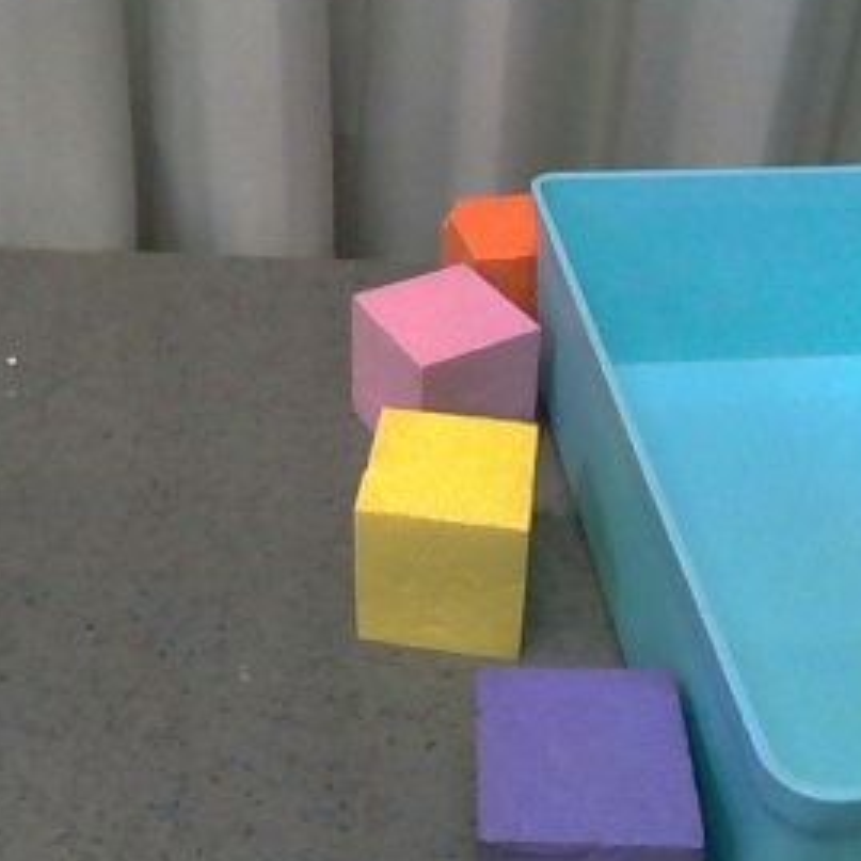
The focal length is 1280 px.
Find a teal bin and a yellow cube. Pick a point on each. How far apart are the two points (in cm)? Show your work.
Teal bin: pixel (827, 372), depth ≈ 61.0 cm
Yellow cube: pixel (443, 507), depth ≈ 43.6 cm
Offset in the image plane ≈ 20.2 cm
Depth offset = 61.0 - 43.6 = 17.4 cm
Straight-line distance = sqrt(offset in the image plane^2 + depth offset^2) = sqrt(20.2^2 + 17.4^2) = 26.7 cm
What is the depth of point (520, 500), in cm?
43.7
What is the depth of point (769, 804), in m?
0.305
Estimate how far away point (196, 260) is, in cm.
70.8
